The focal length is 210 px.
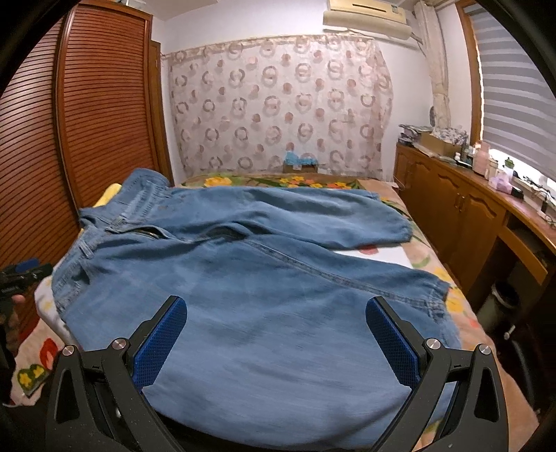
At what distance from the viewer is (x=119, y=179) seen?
36.80 inches

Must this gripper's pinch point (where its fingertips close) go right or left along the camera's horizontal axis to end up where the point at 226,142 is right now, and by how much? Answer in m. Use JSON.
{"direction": "left", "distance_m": 0.477}

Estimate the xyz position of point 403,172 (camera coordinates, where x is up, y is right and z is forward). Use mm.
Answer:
(581, 1154, 1664)

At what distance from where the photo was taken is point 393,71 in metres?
1.34

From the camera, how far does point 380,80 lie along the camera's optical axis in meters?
1.43

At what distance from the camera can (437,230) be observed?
1175mm

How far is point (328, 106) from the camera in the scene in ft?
5.53

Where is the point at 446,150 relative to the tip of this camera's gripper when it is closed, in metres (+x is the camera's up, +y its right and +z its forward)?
(0.667, 1.233, 0.995)

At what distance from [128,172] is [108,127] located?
0.30m

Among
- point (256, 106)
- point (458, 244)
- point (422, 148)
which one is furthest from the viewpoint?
point (256, 106)

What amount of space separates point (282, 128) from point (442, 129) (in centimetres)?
148.1

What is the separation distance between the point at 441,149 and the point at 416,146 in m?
0.31

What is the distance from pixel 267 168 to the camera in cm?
210.3

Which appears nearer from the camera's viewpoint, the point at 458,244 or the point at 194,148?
the point at 458,244

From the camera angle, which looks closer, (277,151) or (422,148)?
(422,148)

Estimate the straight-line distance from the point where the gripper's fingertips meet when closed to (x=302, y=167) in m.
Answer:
1.89

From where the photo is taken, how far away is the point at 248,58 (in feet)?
4.92

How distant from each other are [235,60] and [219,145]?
2.952 feet

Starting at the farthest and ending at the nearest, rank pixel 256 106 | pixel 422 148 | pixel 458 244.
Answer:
pixel 256 106 → pixel 422 148 → pixel 458 244

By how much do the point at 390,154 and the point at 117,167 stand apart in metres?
2.18

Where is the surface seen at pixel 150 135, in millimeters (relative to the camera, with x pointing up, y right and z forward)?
(658, -792, 1131)

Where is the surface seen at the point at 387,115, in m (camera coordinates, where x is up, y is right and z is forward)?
(1.123, 1.031, 1.596)

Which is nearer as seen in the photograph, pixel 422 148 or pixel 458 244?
pixel 458 244

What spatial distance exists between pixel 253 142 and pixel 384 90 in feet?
4.48

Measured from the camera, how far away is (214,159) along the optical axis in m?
2.11

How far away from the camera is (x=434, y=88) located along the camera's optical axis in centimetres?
119.7
